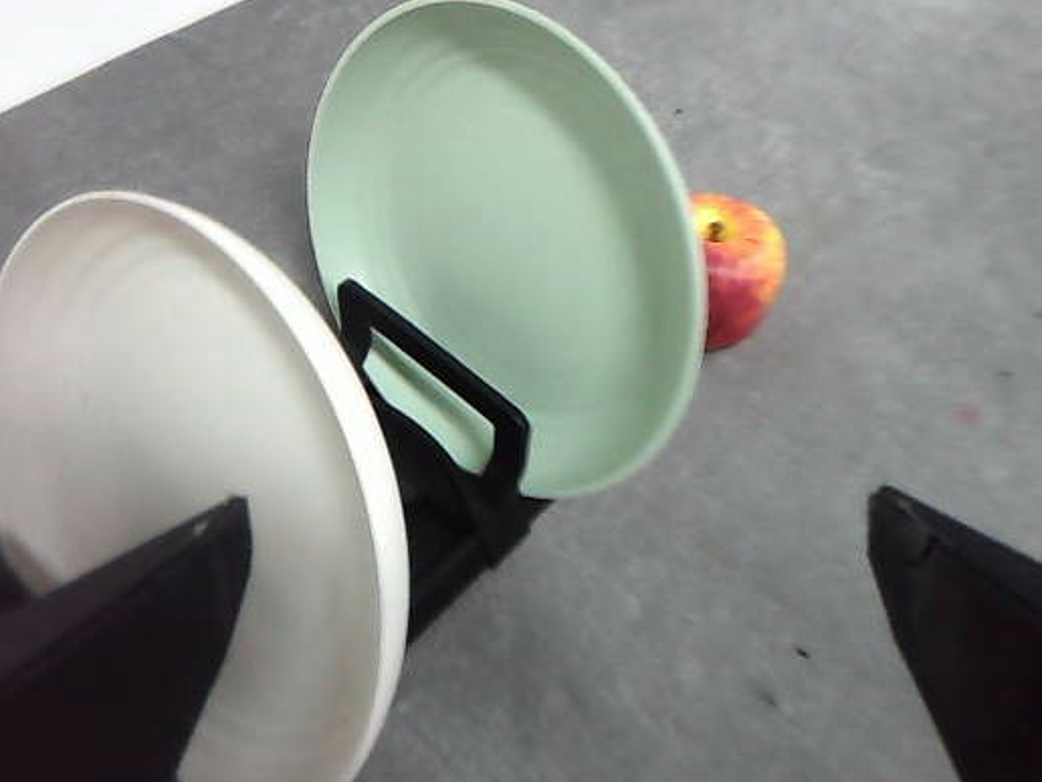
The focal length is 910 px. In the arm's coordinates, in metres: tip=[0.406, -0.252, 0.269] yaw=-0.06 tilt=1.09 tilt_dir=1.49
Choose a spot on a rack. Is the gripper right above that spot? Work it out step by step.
Rack: at (439, 457)
Going straight down, the gripper lands: below the picture
Gap right in the picture ~ -0.046 m
Gap up in the picture ~ 0.159 m
Picture right, in the arm's axes = (cos(yaw), sin(yaw)) = (cos(-0.06), sin(-0.06)) = (0.998, -0.060)
Picture up, in the arm's axes = (-sin(yaw), cos(yaw)) = (0.060, 0.998)
Move = gap right * picture right + gap up * picture up = -0.046 * (0.998, -0.060) + 0.159 * (0.060, 0.998) = (-0.036, 0.161) m
New position = tip + move = (0.406, -0.252) + (-0.036, 0.161) = (0.370, -0.091) m
Length of the move = sqrt((-0.036)**2 + 0.161**2) = 0.165 m
Lined up (within 0.02 m)? 0.165 >= 0.02, so no
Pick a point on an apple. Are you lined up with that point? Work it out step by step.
Apple: at (740, 263)
Going straight down, the gripper lands: below the picture
Gap right in the picture ~ 0.091 m
Gap up in the picture ~ 0.249 m
Picture right, in the arm's axes = (cos(yaw), sin(yaw)) = (cos(-0.06), sin(-0.06)) = (0.998, -0.060)
Picture up, in the arm's axes = (-sin(yaw), cos(yaw)) = (0.060, 0.998)
Move = gap right * picture right + gap up * picture up = 0.091 * (0.998, -0.060) + 0.249 * (0.060, 0.998) = (0.106, 0.243) m
New position = tip + move = (0.406, -0.252) + (0.106, 0.243) = (0.512, -0.009) m
Length of the move = sqrt(0.106**2 + 0.243**2) = 0.265 m
Lined up (within 0.02 m)? 0.265 >= 0.02, so no
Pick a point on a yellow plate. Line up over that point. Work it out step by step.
Yellow plate: at (166, 435)
Going straight down, the gripper lands: below the picture
Gap right in the picture ~ -0.132 m
Gap up in the picture ~ 0.120 m
Picture right, in the arm's axes = (cos(yaw), sin(yaw)) = (cos(-0.06), sin(-0.06)) = (0.998, -0.060)
Picture up, in the arm's axes = (-sin(yaw), cos(yaw)) = (0.060, 0.998)
Move = gap right * picture right + gap up * picture up = -0.132 * (0.998, -0.060) + 0.120 * (0.060, 0.998) = (-0.125, 0.128) m
New position = tip + move = (0.406, -0.252) + (-0.125, 0.128) = (0.281, -0.124) m
Length of the move = sqrt((-0.125)**2 + 0.128**2) = 0.179 m
Already lined up (within 0.02 m)? 0.179 >= 0.02, so no
